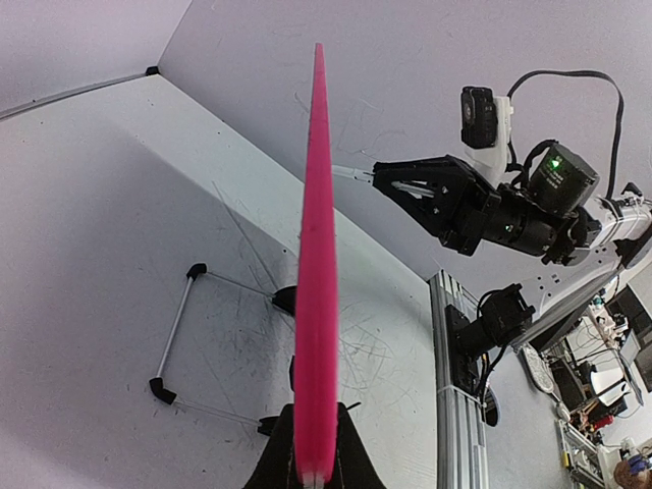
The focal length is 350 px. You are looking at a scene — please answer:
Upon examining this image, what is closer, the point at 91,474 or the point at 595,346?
the point at 91,474

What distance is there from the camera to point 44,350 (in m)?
0.201

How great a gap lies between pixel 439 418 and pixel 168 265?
421 mm

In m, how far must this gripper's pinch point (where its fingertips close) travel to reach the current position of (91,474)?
0.209

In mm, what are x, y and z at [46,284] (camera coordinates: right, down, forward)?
(-232, 40, 233)

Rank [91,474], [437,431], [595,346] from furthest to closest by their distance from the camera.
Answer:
[595,346] > [437,431] > [91,474]

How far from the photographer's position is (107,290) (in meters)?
0.273

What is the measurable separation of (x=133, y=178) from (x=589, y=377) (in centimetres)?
436.1

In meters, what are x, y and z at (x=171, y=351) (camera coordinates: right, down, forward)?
(-0.130, 0.101, 0.279)

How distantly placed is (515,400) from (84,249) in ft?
2.686

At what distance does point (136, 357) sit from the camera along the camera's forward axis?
0.831 ft

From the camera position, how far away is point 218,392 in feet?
0.923

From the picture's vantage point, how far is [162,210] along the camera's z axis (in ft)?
1.246

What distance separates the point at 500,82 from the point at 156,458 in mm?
701

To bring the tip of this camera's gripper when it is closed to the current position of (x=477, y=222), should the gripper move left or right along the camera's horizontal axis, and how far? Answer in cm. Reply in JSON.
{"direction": "right", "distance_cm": 13.8}

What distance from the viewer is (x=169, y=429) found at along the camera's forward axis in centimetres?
23.1

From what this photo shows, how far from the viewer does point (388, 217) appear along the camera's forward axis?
66.9cm

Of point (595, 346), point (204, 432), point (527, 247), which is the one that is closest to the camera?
point (204, 432)

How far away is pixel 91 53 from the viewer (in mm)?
407

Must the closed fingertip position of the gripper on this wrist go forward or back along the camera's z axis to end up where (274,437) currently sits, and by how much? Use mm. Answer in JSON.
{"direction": "back", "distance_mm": 21}

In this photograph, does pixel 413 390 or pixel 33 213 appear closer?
pixel 33 213

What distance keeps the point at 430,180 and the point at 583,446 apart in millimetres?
969

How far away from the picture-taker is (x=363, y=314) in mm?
495

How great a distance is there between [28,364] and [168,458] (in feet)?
0.427

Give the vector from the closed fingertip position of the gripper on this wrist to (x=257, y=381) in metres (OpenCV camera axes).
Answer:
(-0.059, 0.087, 0.221)

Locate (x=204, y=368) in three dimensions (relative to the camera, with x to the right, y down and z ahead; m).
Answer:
(-0.103, 0.118, 0.289)
